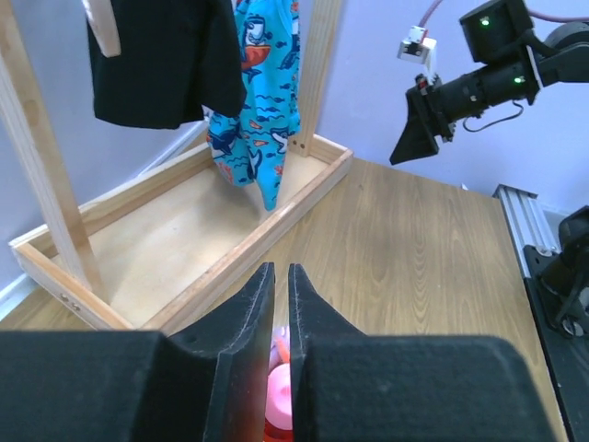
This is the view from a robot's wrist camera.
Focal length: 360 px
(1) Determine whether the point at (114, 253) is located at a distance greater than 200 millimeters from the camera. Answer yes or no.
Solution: yes
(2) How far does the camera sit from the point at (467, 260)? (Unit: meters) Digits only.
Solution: 0.655
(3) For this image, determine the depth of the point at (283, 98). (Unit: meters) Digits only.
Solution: 0.497
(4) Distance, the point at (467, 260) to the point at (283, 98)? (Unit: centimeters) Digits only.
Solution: 43.5
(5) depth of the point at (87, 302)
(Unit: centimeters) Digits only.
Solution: 41.3
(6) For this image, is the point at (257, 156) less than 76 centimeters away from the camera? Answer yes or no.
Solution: yes
